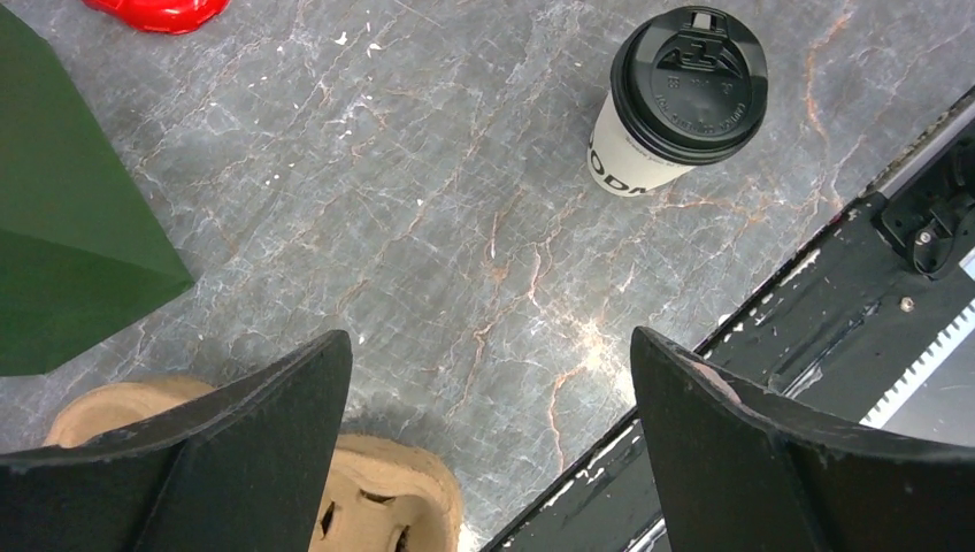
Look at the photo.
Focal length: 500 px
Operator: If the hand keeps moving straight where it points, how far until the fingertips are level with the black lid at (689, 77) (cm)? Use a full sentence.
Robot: The along-axis distance from the fingertips to the black lid at (689, 77) works out to 17.4 cm.
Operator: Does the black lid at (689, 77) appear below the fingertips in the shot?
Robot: No.
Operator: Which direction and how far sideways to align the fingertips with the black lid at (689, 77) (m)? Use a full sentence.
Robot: Relative to the jaws, the side-to-side position of the black lid at (689, 77) is 0.109 m to the right.
